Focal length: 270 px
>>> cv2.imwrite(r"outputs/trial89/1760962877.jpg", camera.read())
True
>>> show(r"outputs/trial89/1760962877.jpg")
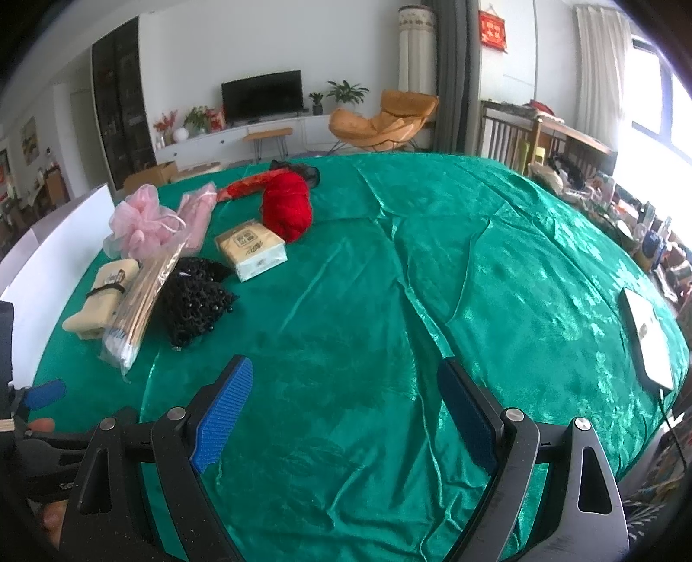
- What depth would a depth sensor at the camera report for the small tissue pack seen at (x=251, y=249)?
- about 0.25 metres
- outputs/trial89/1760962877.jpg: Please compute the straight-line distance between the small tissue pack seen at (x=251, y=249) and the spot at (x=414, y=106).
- about 2.19 metres
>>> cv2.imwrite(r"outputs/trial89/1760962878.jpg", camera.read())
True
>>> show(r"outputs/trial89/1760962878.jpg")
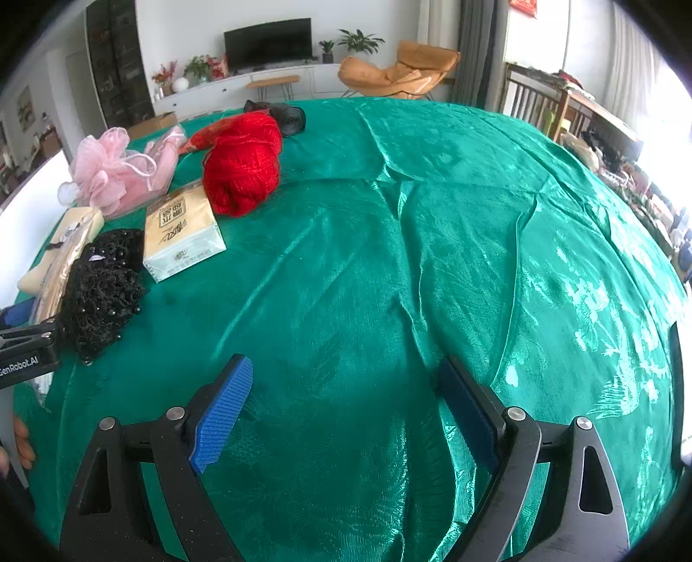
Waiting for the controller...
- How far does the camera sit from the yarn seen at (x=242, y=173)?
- about 0.16 metres
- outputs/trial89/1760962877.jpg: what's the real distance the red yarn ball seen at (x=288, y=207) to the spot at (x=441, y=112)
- about 2.60 metres
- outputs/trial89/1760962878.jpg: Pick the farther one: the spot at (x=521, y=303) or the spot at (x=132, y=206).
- the spot at (x=132, y=206)
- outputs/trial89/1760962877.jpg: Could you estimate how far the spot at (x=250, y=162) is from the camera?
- about 2.46 metres
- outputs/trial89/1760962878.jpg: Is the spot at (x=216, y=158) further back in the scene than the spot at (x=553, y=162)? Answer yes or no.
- no
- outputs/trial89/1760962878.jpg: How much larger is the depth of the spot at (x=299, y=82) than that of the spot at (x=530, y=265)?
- about 1.83 metres
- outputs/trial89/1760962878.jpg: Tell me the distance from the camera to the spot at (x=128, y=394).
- about 0.10 metres
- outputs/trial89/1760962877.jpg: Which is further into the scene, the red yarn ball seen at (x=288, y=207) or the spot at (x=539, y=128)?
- the spot at (x=539, y=128)
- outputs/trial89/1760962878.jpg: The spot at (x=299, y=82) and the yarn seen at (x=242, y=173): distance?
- about 2.63 metres
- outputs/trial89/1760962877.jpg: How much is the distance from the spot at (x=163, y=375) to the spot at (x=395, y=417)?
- about 0.17 metres
